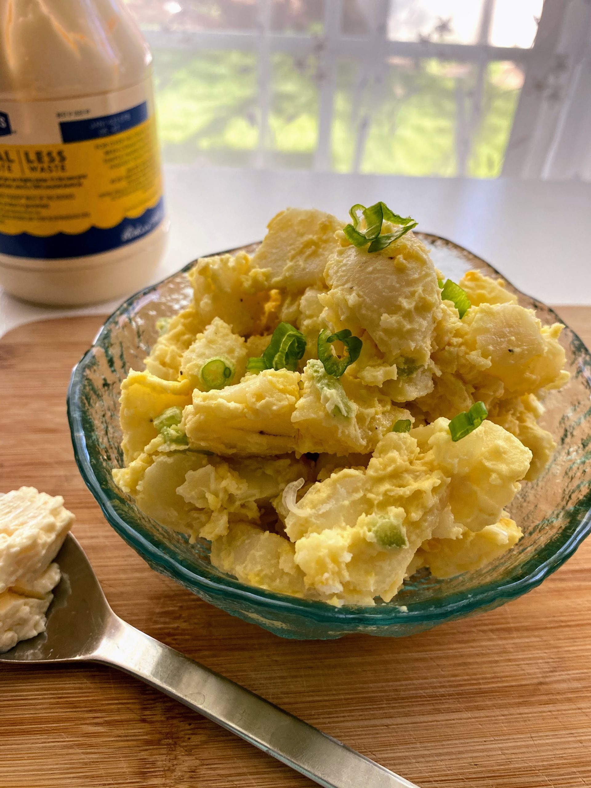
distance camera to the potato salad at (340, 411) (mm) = 272
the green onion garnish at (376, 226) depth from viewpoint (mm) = 290
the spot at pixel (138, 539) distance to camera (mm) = 280
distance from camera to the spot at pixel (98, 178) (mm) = 410
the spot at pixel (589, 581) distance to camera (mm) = 329
